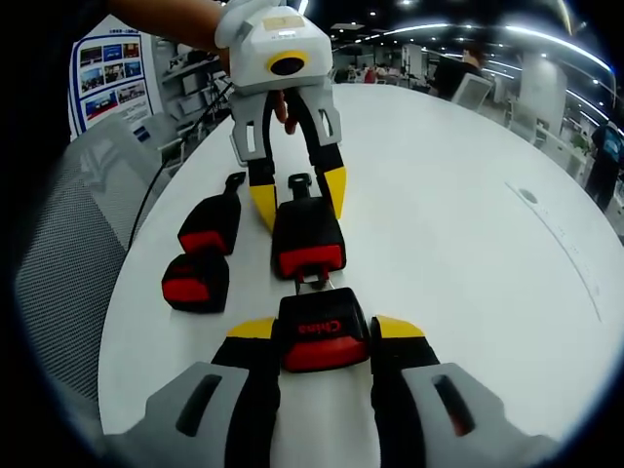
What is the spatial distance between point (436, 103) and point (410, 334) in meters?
1.082

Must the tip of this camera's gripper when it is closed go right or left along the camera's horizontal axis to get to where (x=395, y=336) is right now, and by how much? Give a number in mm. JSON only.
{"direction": "right", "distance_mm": 31}

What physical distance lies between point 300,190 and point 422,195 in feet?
0.451

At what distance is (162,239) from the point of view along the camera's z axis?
0.648 ft

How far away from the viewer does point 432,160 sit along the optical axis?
274 millimetres

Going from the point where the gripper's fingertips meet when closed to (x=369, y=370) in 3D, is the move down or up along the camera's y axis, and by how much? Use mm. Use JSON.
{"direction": "down", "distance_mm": 20}

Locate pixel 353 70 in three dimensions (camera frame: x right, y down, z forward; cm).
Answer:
(99.0, -445.6, 437.0)

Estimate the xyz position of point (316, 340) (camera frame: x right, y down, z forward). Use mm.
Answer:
(-1, 54, 92)

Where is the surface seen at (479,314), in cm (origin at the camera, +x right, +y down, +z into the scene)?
(11.9, 6.1, 10.8)

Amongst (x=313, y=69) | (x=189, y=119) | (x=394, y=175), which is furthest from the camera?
(x=189, y=119)

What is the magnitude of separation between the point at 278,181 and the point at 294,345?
8.15 inches

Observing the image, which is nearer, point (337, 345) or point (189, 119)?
point (337, 345)

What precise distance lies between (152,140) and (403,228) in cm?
242.5

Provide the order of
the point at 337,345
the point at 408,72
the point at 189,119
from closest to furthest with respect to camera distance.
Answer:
the point at 337,345 → the point at 189,119 → the point at 408,72

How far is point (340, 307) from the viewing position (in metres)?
0.107

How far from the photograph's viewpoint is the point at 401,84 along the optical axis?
13.788 feet

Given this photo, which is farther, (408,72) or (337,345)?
(408,72)

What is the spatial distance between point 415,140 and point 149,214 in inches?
18.96

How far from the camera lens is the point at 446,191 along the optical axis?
0.701 ft

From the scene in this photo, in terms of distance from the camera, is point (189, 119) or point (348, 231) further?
point (189, 119)

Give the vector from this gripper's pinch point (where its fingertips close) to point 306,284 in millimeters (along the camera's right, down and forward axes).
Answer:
(-12, -24, 18)

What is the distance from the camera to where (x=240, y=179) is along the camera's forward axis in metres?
0.259

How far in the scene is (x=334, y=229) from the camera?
0.144 meters

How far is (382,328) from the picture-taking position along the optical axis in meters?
0.090

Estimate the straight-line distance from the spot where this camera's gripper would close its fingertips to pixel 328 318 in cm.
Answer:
3.0

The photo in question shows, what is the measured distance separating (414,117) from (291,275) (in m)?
0.571

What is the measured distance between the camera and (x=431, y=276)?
139mm
